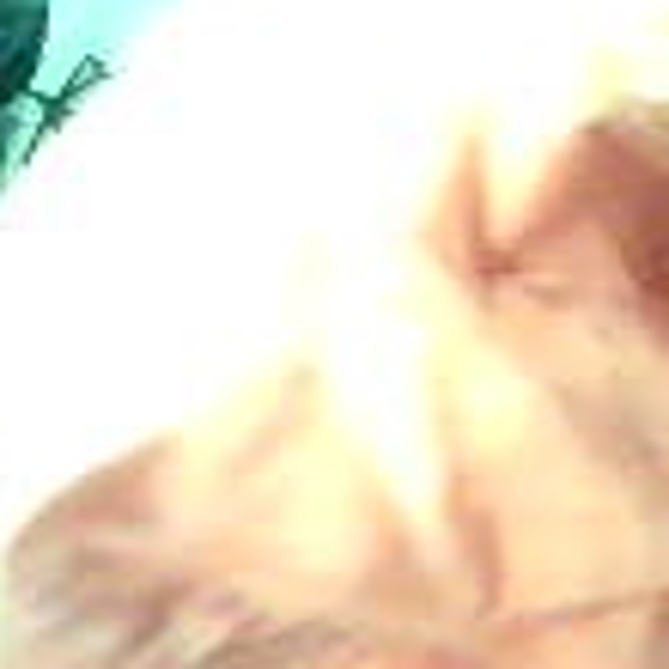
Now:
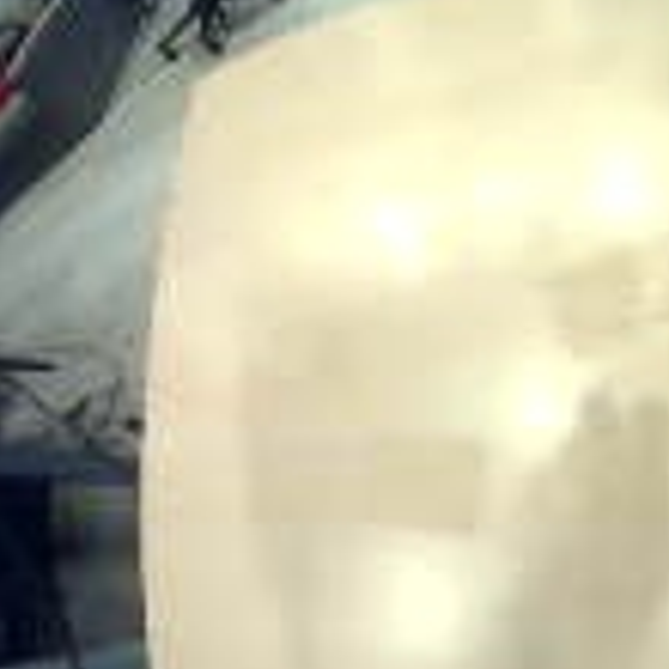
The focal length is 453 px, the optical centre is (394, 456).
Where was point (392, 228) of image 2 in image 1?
[22, 460]
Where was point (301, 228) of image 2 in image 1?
out of view
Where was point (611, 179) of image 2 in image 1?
[144, 354]
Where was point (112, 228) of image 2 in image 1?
hidden
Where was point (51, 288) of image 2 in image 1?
out of view
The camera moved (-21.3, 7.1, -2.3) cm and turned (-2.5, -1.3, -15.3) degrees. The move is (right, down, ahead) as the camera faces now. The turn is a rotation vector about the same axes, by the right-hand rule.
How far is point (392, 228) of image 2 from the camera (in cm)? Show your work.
Match in image 1: (22, 460)
Lens distortion: too large to triangulate
Estimated depth ≈ 25.7 cm
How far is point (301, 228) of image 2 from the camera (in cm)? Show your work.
Match in image 1: out of view, so can't triangulate
Estimated depth ≈ 28.1 cm
